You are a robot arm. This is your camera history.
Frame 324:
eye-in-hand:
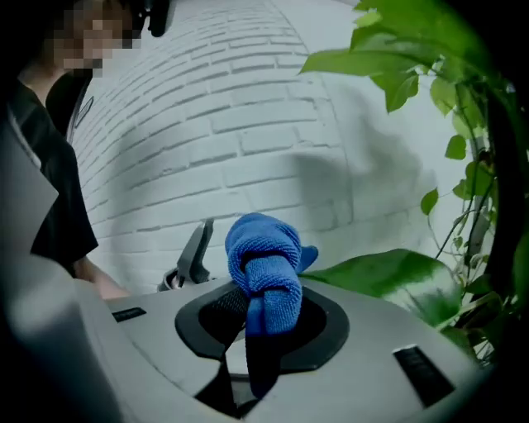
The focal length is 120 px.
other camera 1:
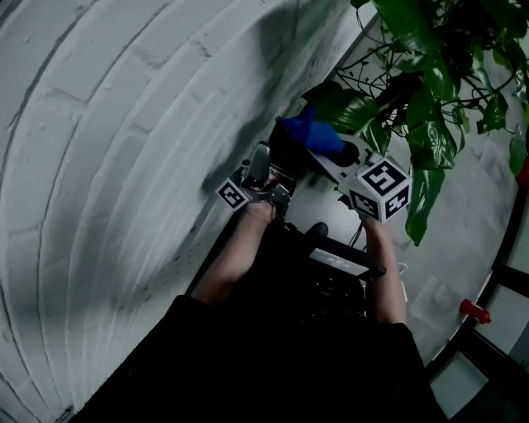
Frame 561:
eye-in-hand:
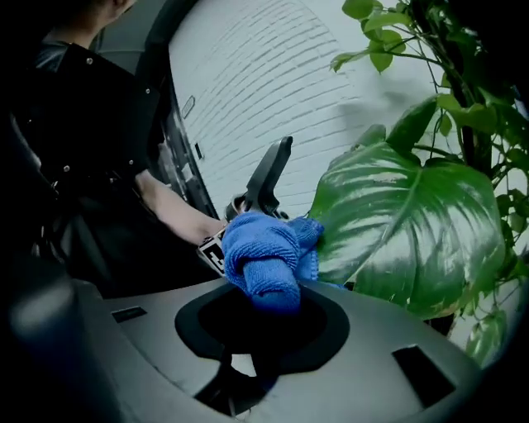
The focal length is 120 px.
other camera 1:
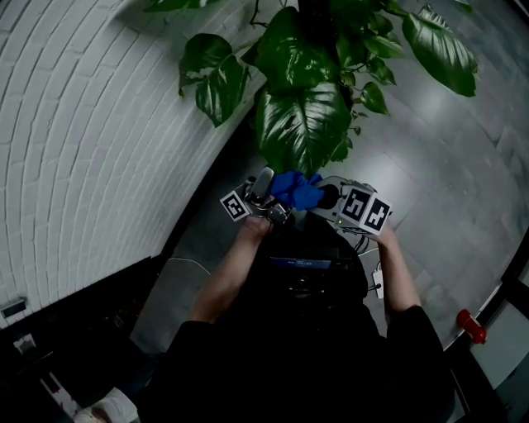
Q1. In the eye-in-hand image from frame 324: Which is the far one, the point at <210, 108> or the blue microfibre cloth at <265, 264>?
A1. the point at <210, 108>

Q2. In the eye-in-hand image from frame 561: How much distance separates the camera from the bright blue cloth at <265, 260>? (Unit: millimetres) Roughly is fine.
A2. 74 mm

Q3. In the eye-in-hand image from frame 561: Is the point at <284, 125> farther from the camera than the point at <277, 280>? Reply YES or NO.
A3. YES

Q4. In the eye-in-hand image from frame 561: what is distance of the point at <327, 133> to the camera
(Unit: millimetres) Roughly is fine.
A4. 517 mm

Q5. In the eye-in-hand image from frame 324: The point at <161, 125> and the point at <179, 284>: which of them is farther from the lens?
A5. the point at <161, 125>

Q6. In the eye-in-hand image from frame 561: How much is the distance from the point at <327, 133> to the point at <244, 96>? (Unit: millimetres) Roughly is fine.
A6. 567 mm

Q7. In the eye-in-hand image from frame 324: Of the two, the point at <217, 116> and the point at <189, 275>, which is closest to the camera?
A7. the point at <189, 275>

